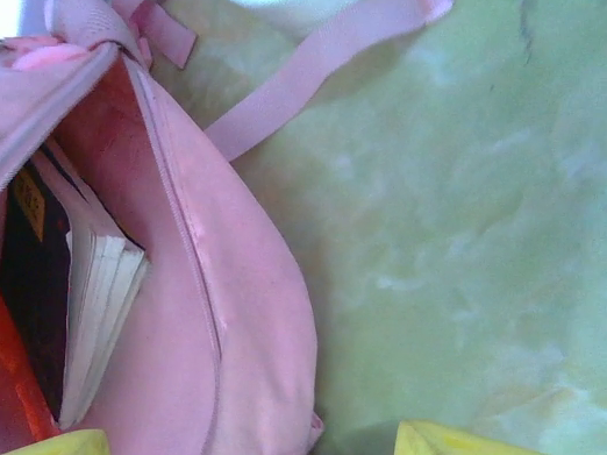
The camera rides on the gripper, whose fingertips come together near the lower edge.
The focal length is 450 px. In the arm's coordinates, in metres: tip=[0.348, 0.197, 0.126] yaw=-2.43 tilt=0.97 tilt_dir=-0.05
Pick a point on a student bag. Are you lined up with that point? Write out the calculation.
Student bag: pixel (251, 339)
Going straight down, the gripper lands at: (471, 397)
Gap right in the picture ≈ -0.066 m
Gap up in the picture ≈ 0.024 m
Picture right, in the arm's axes = (cos(yaw), sin(yaw)) = (cos(-2.43), sin(-2.43)) = (-0.757, -0.653)
Picture up, in the arm's axes = (-sin(yaw), cos(yaw)) = (0.653, -0.757)
Move = gap right × picture right + gap up × picture up = -0.066 × (-0.757, -0.653) + 0.024 × (0.653, -0.757) = (0.066, 0.025) m
New position = tip + move = (0.348, 0.197) + (0.066, 0.025) = (0.414, 0.222) m
Distance to move = √(0.066² + 0.025²) = 0.071 m
Lined up (within 0.02 m)? 0.071 ≥ 0.02, so no
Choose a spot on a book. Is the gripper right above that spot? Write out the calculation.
Book: pixel (100, 298)
Going straight down, the gripper lands at: (471, 397)
Gap right in the picture ≈ -0.173 m
Gap up in the picture ≈ 0.050 m
Picture right, in the arm's axes = (cos(yaw), sin(yaw)) = (cos(-2.43), sin(-2.43)) = (-0.757, -0.653)
Picture up, in the arm's axes = (-sin(yaw), cos(yaw)) = (0.653, -0.757)
Move = gap right × picture right + gap up × picture up = -0.173 × (-0.757, -0.653) + 0.050 × (0.653, -0.757) = (0.164, 0.075) m
New position = tip + move = (0.348, 0.197) + (0.164, 0.075) = (0.512, 0.272) m
Distance to move = √(0.164² + 0.075²) = 0.180 m
Lined up (within 0.02 m)? 0.180 ≥ 0.02, so no
